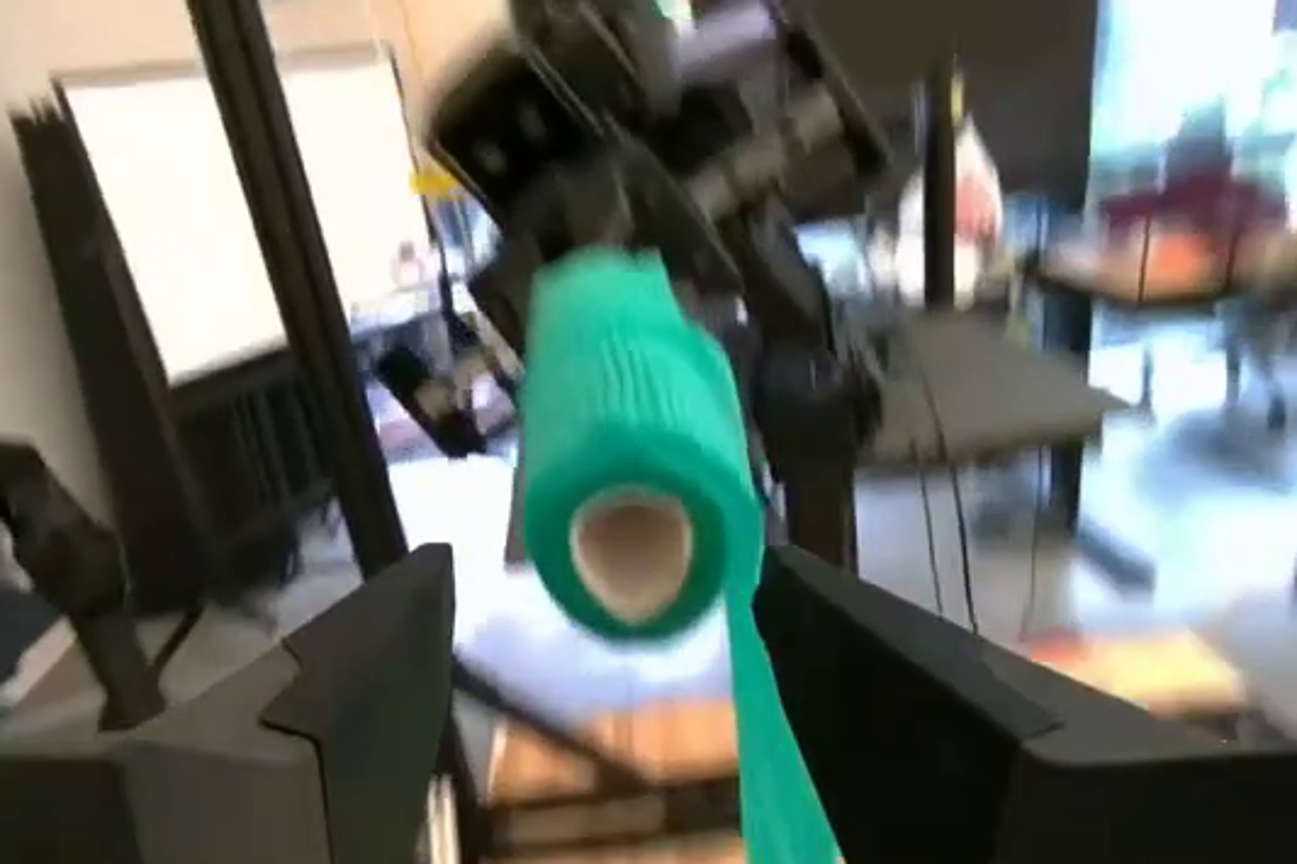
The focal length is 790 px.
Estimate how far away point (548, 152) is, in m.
0.269
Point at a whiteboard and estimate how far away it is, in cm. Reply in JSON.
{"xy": [149, 122], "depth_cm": 244.9}
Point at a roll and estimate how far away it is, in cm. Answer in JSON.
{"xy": [641, 502], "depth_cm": 11.9}
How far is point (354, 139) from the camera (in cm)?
299.3
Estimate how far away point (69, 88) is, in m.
2.241
